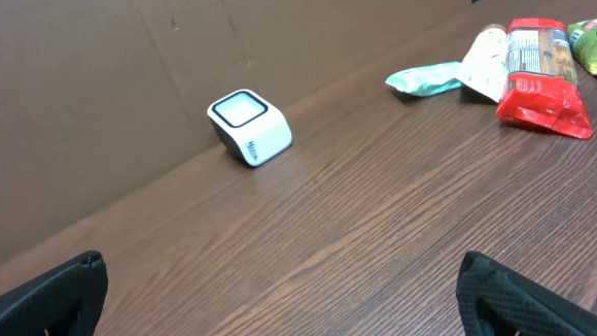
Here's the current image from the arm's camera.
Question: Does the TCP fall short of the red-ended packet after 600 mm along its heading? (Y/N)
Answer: N

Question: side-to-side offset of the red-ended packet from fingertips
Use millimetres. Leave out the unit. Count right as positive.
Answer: 290

